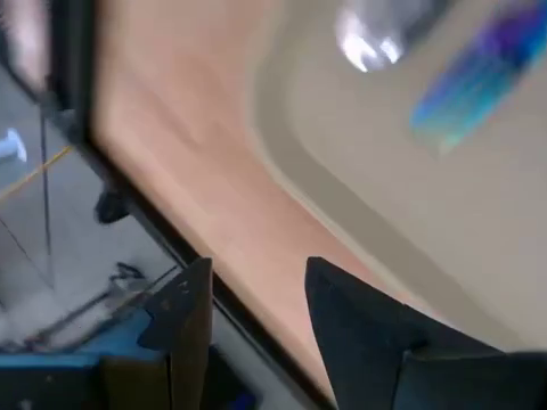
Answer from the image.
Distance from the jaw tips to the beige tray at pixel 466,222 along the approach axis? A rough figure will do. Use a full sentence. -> Only counting the approach direction, the beige tray at pixel 466,222 is forward of the fingertip plane by 3 inches.
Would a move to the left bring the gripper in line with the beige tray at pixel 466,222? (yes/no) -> No.
